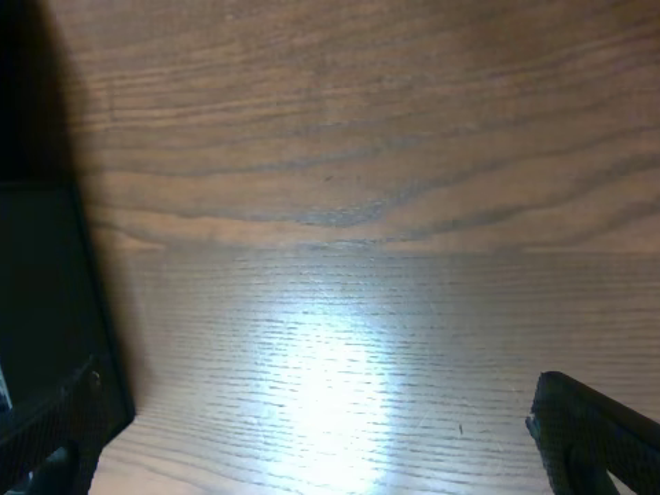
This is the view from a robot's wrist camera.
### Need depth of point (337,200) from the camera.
Close to 25 centimeters.

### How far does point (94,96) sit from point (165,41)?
6 centimeters

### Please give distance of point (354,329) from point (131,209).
approx 17 centimeters

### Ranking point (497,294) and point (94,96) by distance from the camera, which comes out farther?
Looks like point (94,96).

